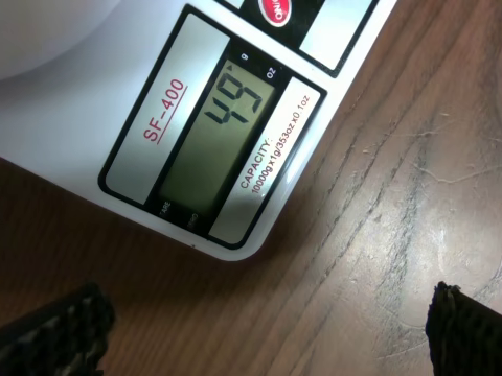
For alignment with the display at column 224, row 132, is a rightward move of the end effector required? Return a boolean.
false

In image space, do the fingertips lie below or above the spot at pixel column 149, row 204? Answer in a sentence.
The fingertips appear below the spot at pixel column 149, row 204 in the image.

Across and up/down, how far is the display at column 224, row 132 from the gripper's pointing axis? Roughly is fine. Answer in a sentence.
To line the gripper up with the display at column 224, row 132 in its own frame, it should move 2 cm to the left and 4 cm up.

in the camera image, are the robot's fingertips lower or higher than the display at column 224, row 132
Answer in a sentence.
The robot's fingertips are lower in the camera image.

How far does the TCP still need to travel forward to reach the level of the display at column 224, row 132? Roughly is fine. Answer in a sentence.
Measured along the approach axis, the fingertips are short of the display at column 224, row 132 by 5 cm.

